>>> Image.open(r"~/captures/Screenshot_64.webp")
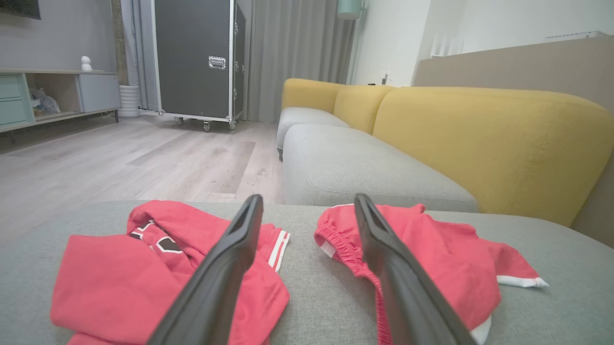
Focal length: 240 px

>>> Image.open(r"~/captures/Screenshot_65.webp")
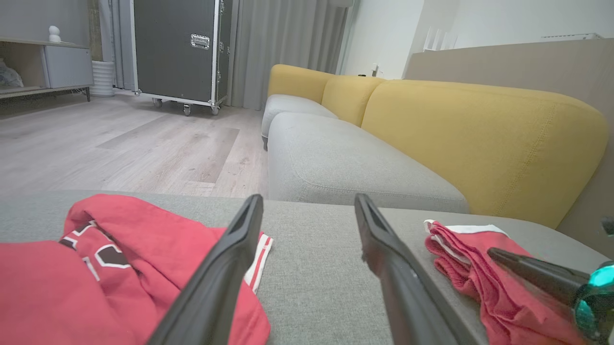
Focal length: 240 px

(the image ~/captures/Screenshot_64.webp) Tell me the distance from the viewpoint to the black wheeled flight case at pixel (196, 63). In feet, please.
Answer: 7.3 feet
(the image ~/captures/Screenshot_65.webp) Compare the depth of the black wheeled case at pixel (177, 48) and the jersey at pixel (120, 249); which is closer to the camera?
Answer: the jersey
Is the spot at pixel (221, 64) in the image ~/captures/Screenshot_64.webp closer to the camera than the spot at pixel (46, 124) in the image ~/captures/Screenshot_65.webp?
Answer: no
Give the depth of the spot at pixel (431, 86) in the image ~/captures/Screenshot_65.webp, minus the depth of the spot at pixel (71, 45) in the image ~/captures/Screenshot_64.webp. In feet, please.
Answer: -3.2 feet
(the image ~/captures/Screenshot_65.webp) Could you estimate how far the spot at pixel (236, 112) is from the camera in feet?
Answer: 9.6 feet
